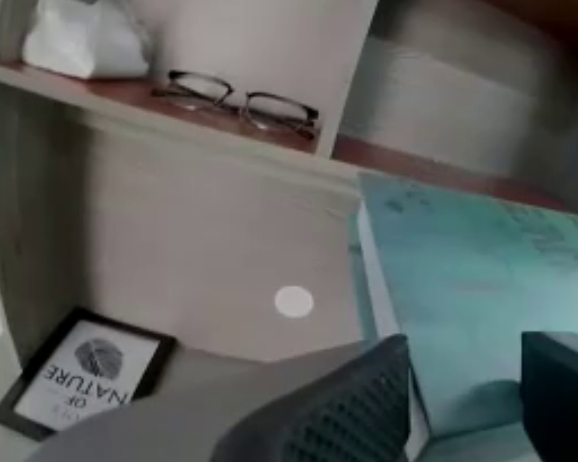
Q: Checking: how far is point <222, 258> from my camera right now, in millimeters?
A: approx. 459 mm
Q: is point <287, 68> closer than 150 mm to the camera
A: no
Q: Guess how far point <213, 305> is from the lens. Measure in millimeters.
A: approx. 491 mm
Q: Which has the larger distance to the camera, point <518, 181> or point <159, 102>?
A: point <518, 181>
Q: At what distance from the camera does point <317, 107> appear, in millimeters?
A: approx. 365 mm
Q: I want to know how far point <317, 107> is from point <287, 68>. Measure in millimeters.
A: approx. 51 mm
Q: How far back from the lens is point <497, 418>, in millimeters?
A: approx. 87 mm
